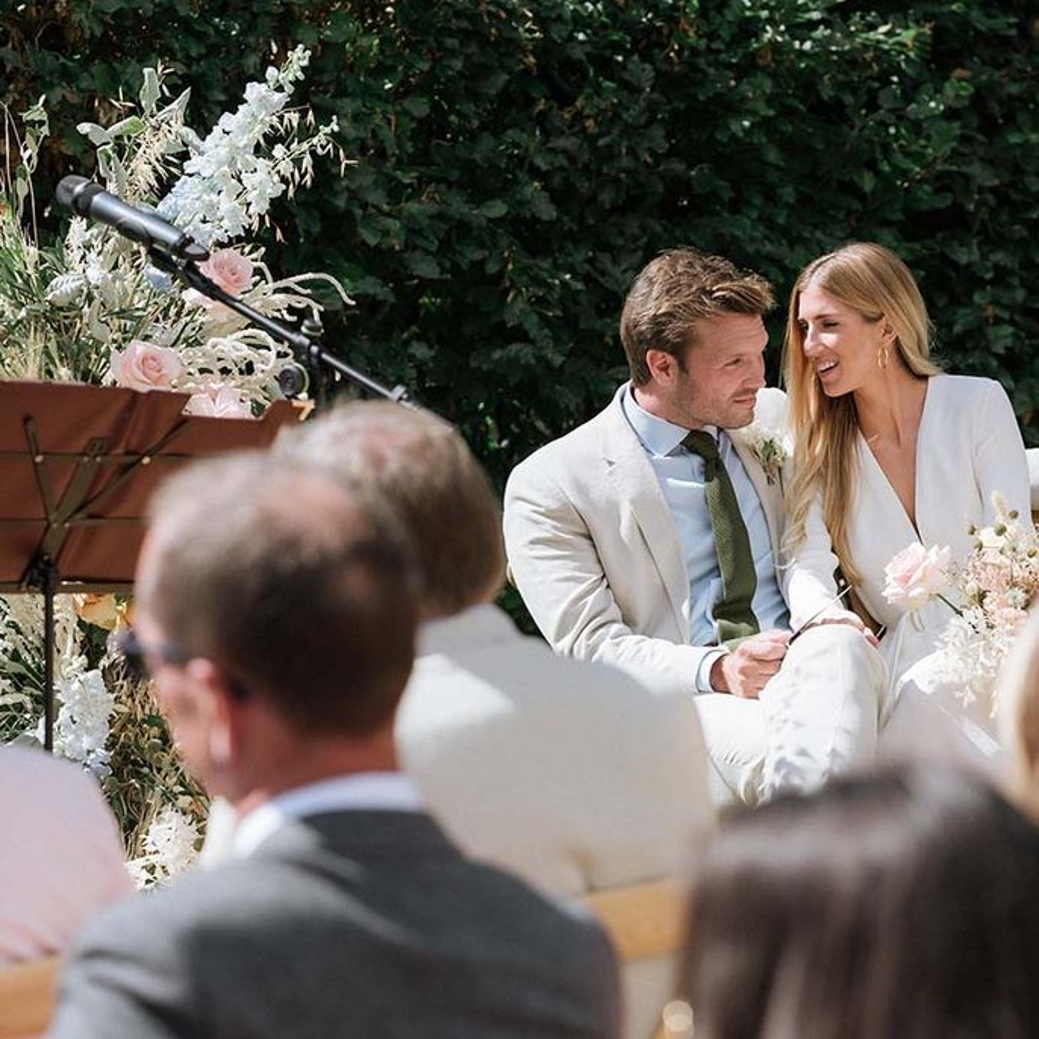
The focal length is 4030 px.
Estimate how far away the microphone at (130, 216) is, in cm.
775.0
